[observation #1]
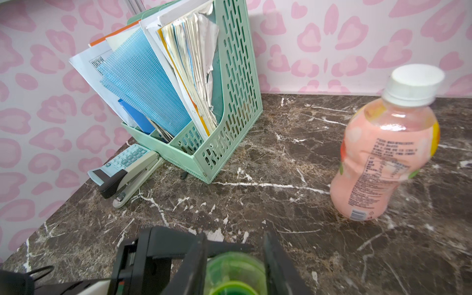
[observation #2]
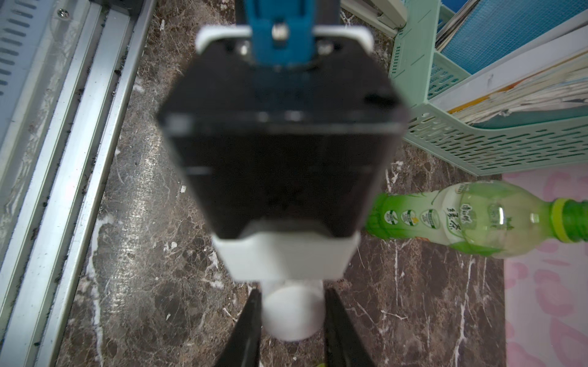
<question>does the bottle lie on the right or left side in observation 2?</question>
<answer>Right</answer>
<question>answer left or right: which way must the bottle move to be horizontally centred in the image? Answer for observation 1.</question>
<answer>Left</answer>
